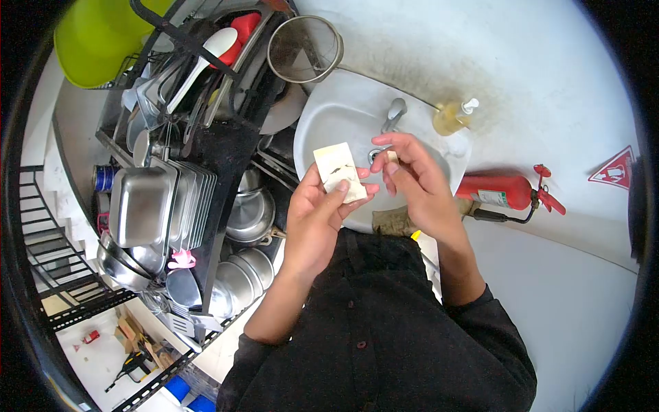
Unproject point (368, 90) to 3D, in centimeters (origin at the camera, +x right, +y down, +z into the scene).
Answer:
(14.0, -36.7, 56.3)

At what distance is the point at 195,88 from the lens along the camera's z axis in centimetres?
28.3

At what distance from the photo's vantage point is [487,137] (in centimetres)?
47.9

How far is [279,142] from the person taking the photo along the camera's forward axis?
2.927 feet

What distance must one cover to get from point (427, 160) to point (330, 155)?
0.352 feet

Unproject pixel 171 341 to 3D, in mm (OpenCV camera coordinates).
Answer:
(-2180, 1899, 1989)

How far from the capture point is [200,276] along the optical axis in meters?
0.449

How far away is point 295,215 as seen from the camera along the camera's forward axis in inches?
8.95

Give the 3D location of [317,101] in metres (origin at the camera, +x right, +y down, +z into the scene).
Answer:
(-0.017, -0.325, 0.577)

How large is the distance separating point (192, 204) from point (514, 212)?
35.32 inches

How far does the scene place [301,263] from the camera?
8.81 inches

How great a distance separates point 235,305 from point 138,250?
429 mm

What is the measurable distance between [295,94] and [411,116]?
0.490 meters

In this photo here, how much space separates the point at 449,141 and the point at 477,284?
0.441m

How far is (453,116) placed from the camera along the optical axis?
1.366 ft

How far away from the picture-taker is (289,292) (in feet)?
0.813

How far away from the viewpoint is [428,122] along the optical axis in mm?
519

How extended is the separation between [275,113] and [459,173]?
0.754m
